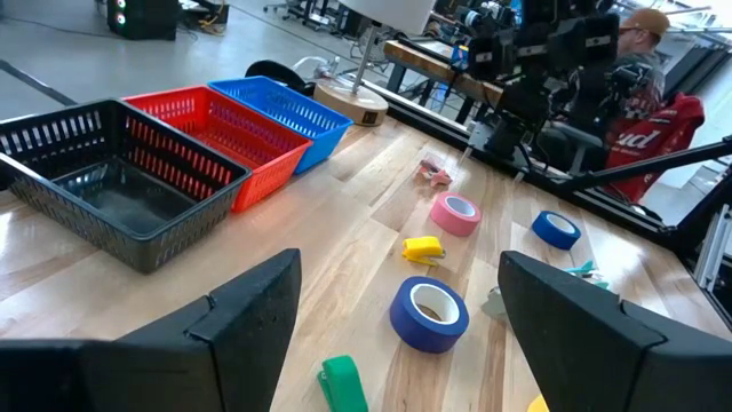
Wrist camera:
38 centimetres forward along the gripper axis — would that still leave it short of the basket @ [116, 175]?
[A] No
[B] Yes
A
What lateral and vertical jog brings the TCP onto the line toward the blue tape roll @ [428, 333]?
[A] right 4 centimetres and down 13 centimetres
[B] right 4 centimetres and up 13 centimetres
[C] left 4 centimetres and down 13 centimetres
[D] left 4 centimetres and up 13 centimetres
A
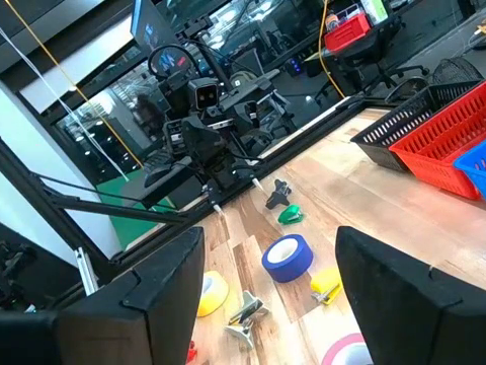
20 centimetres forward along the gripper axis — would that still leave it short of the yellow tape roll @ [214, 284]?
[A] Yes
[B] No
A
What lateral and vertical jog brings the TCP onto the line toward the yellow tape roll @ [214, 284]?
[A] left 5 centimetres and down 24 centimetres
[B] left 5 centimetres and up 24 centimetres
[C] right 5 centimetres and up 24 centimetres
[D] right 5 centimetres and down 24 centimetres
A
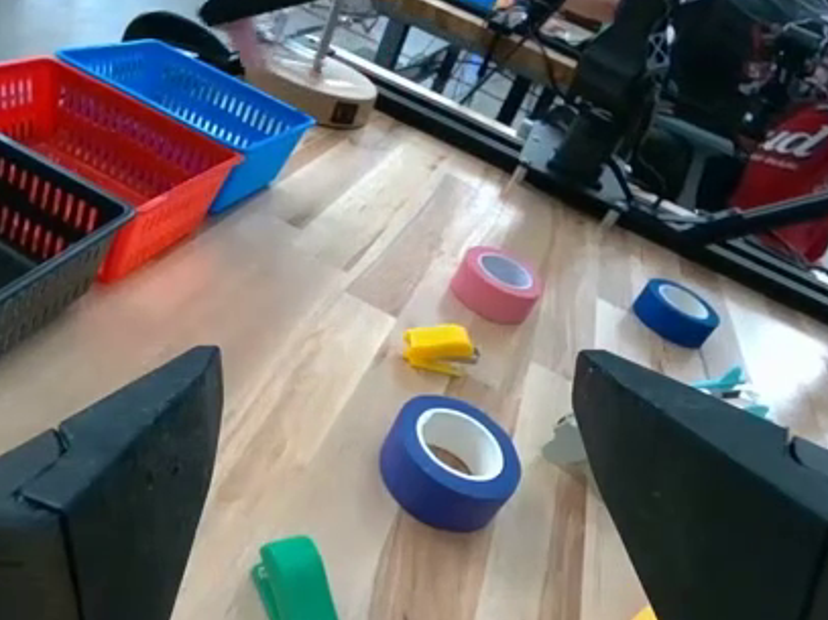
6 centimetres forward along the gripper axis — would that still leave it short of the blue tape roll @ [448, 497]?
[A] No
[B] Yes
B
What lateral and vertical jog brings the TCP onto the line toward the blue tape roll @ [448, 497]?
[A] right 4 centimetres and down 13 centimetres
[B] left 4 centimetres and down 13 centimetres
[C] right 4 centimetres and up 13 centimetres
[D] left 4 centimetres and up 13 centimetres
A
